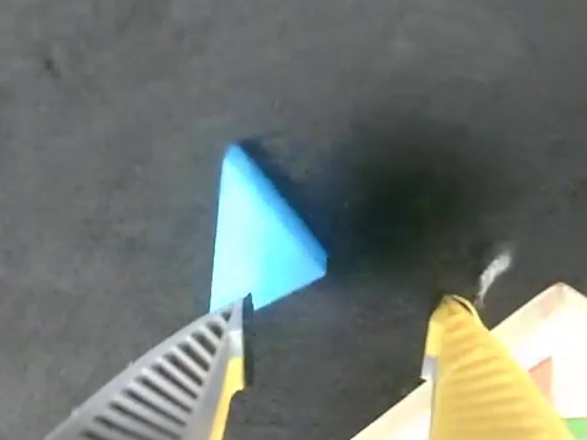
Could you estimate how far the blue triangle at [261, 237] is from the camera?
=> 12.6 centimeters.
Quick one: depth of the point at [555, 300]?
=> 13.5 centimeters.
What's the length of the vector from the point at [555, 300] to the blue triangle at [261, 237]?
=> 7.1 centimeters.
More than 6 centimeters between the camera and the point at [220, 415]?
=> Yes.
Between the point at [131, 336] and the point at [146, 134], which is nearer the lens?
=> The point at [146, 134].
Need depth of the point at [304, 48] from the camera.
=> 10.6 centimeters.
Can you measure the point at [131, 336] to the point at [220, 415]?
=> 6.1 centimeters.
